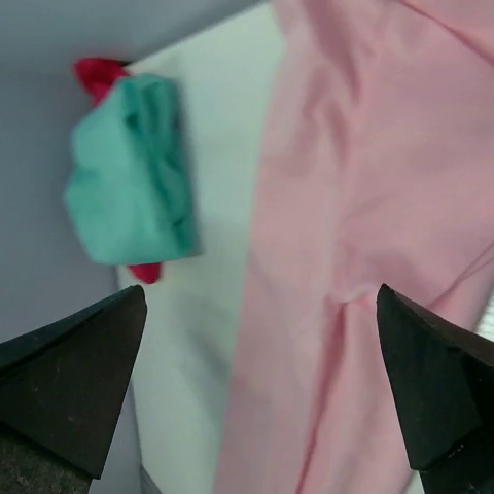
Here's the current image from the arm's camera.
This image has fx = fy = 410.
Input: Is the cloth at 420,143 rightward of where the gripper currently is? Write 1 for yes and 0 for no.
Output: 1
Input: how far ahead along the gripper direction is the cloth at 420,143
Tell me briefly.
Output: 4.5 in in the pointing direction.
